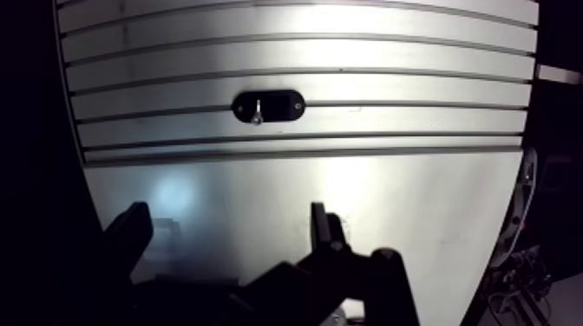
the point at (500, 277) compared to the point at (376, 166), nearer: the point at (376, 166)
3D distance between the point at (376, 166) and the point at (510, 130): 0.271 m
lens-to-point at (433, 64) distance: 0.452 m
deeper object, the point at (525, 24) vs the point at (510, 130): the point at (510, 130)
Euclidean the point at (174, 16)–the point at (251, 129): 0.205 m
estimated depth of the point at (174, 16): 0.414 m
